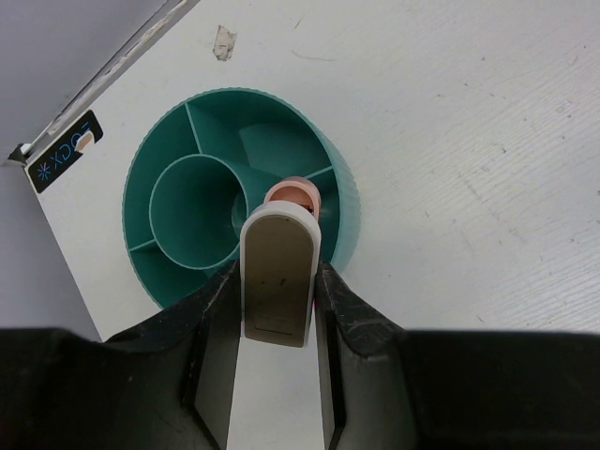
distance from camera to the spot at x=186, y=135	25 centimetres
real distance the spot at x=239, y=112 to the spot at x=68, y=296	31 centimetres
the spot at x=363, y=190 z distance from camera	29 centimetres
the spot at x=239, y=112 camera range	25 centimetres
the spot at x=68, y=296 observed depth	42 centimetres
dist the spot at x=468, y=284 to the spot at x=523, y=299	4 centimetres
camera range to the spot at x=525, y=144	25 centimetres
